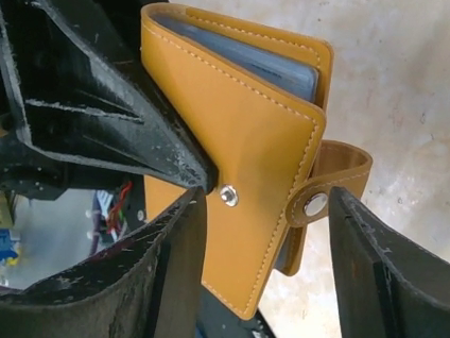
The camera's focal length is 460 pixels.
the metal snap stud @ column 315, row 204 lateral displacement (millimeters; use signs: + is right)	16
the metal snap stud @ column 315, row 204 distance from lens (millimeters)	158
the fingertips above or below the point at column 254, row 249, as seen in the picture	above
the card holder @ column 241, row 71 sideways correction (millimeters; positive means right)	-8
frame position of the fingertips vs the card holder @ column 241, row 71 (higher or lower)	lower
